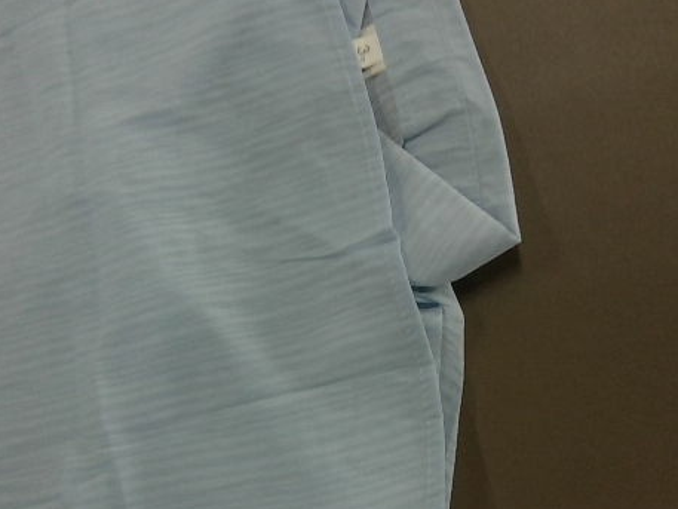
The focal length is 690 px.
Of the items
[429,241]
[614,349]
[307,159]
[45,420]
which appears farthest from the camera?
[45,420]

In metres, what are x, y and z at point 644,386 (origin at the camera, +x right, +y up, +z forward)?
(0.118, -0.051, 0.260)

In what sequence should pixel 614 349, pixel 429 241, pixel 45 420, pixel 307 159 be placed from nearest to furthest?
pixel 614 349
pixel 429 241
pixel 307 159
pixel 45 420

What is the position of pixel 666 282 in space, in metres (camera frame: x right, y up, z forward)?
(0.129, -0.011, 0.264)

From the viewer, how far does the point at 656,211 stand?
0.884 ft

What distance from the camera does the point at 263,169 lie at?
0.326 meters

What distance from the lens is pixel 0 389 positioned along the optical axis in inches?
13.85

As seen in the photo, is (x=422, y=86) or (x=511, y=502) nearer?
(x=511, y=502)

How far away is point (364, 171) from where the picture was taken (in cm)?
30.9

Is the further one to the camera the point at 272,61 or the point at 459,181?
the point at 272,61

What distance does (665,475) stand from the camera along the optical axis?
252 mm

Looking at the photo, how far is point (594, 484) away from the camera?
26.0 centimetres

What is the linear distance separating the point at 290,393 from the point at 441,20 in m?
0.180

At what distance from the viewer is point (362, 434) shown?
0.949 ft

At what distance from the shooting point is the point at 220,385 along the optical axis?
12.35 inches

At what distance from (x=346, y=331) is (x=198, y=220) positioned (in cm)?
9.3

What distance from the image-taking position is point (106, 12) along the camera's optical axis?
1.226 feet

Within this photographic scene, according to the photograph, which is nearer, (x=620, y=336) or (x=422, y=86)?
(x=620, y=336)

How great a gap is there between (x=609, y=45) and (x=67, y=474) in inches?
12.35

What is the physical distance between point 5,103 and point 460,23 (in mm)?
250

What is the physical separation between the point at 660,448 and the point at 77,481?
0.844 feet

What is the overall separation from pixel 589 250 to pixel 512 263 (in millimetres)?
31

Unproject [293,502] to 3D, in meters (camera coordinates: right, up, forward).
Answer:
(-0.019, -0.105, 0.292)
